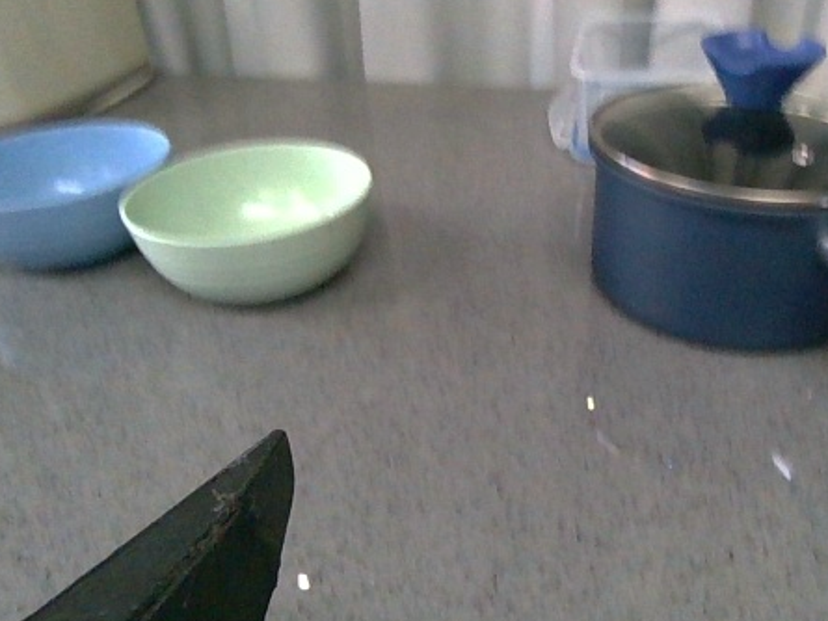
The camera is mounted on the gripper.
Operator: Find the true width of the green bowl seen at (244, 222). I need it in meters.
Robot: 0.120 meters, roughly.
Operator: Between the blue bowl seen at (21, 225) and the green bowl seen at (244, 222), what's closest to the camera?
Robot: Looks like the blue bowl.
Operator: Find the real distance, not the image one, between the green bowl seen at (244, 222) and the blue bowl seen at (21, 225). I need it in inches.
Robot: It comes to 4.7 inches.
